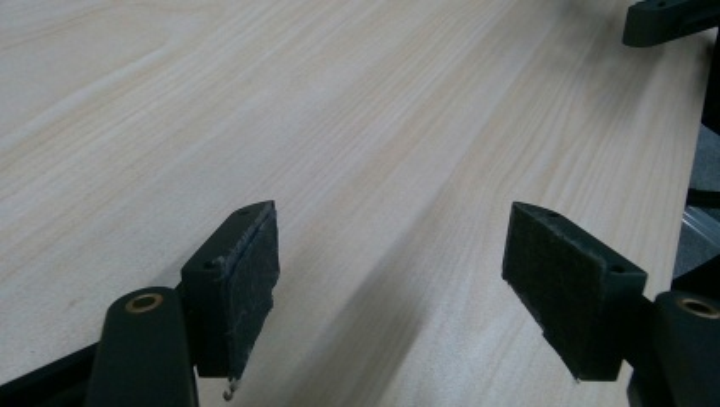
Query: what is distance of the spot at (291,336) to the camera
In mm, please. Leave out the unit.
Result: 112
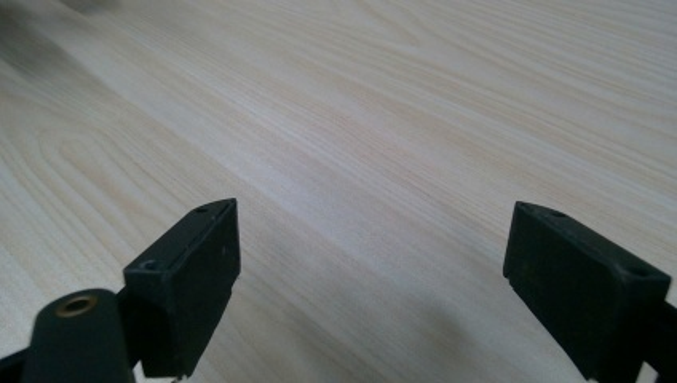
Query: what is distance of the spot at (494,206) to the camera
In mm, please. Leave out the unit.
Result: 144
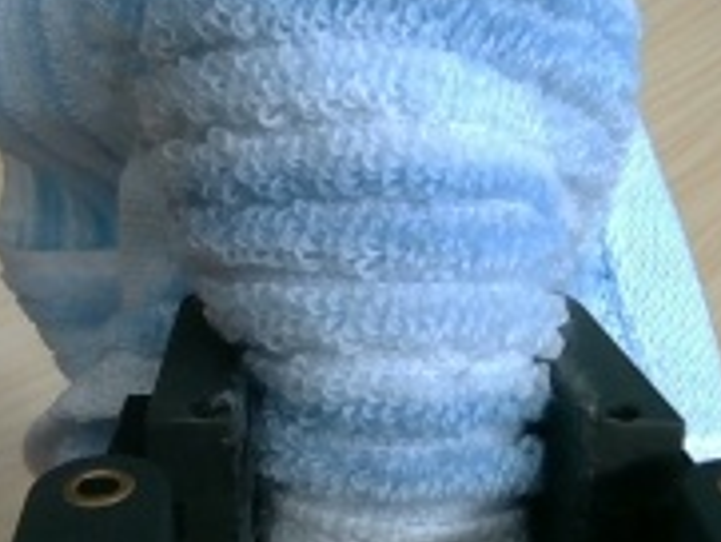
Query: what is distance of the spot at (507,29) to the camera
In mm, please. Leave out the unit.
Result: 77
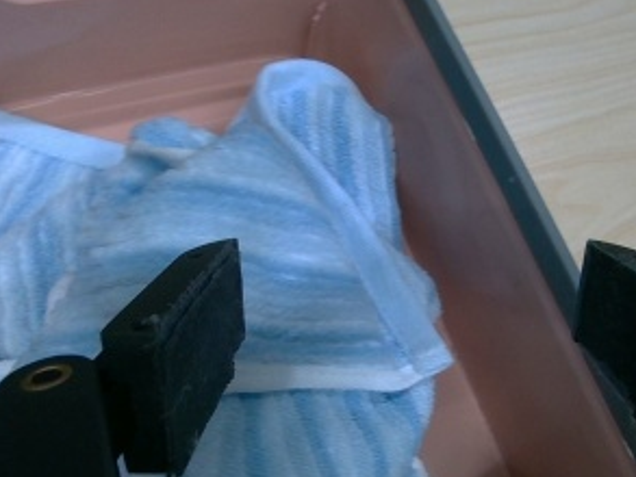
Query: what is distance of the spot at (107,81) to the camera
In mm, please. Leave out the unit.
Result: 219
